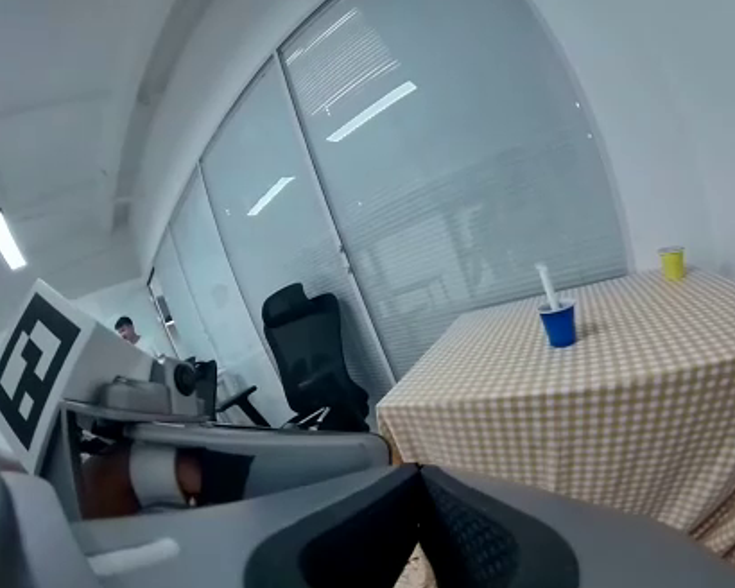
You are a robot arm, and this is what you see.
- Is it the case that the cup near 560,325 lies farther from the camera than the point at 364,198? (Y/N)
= N
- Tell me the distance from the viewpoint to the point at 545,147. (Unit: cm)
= 70.6
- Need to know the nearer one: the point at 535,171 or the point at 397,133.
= point at 535,171
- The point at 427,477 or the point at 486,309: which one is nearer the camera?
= point at 427,477
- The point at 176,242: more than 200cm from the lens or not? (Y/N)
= Y
